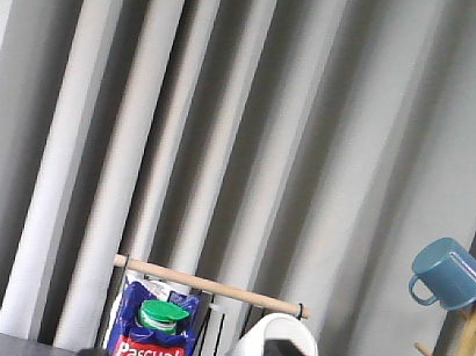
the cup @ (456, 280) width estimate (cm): 9.2
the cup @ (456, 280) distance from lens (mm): 736
